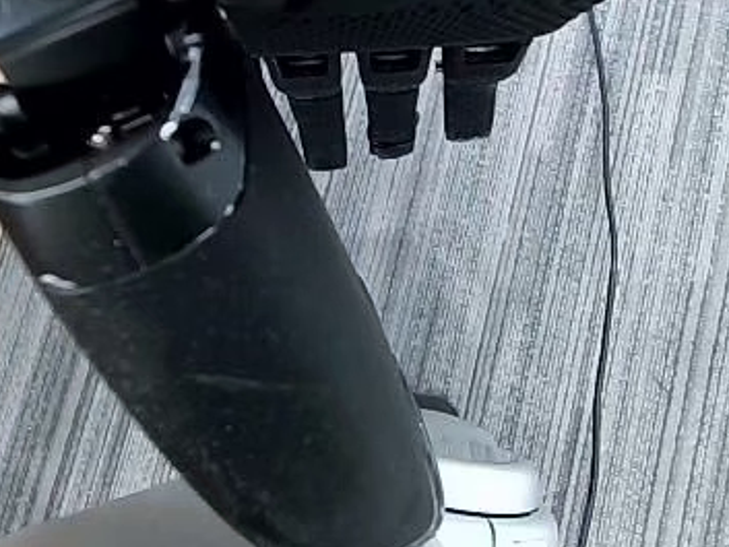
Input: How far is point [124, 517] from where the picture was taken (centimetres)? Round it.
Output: about 18 cm
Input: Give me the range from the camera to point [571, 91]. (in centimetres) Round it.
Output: about 53 cm
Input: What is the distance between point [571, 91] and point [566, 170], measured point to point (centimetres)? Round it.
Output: about 7 cm
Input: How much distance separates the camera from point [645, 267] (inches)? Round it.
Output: about 21 in
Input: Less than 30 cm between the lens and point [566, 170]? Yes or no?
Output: no
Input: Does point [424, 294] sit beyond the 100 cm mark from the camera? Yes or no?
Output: no
